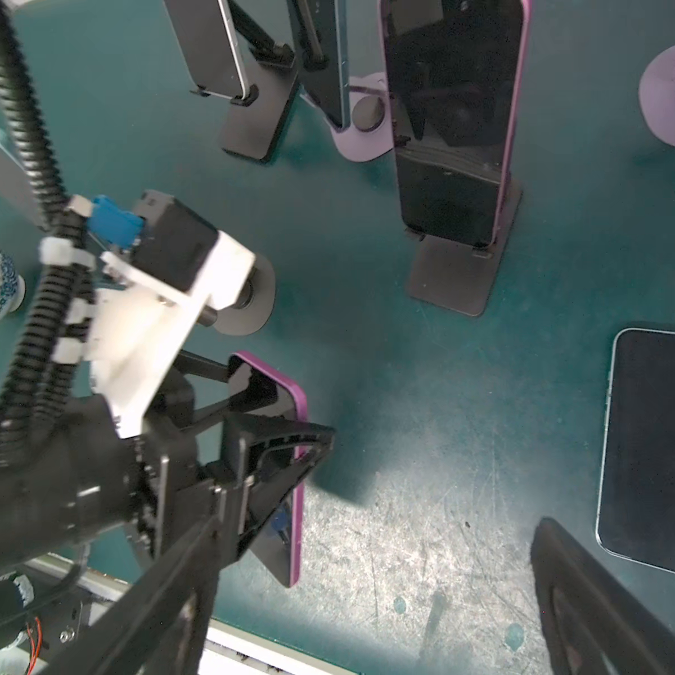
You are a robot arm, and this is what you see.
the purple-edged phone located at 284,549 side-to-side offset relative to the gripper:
Left by 5.8 cm
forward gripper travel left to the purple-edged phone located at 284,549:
10.1 cm
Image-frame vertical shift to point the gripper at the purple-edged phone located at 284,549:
Down
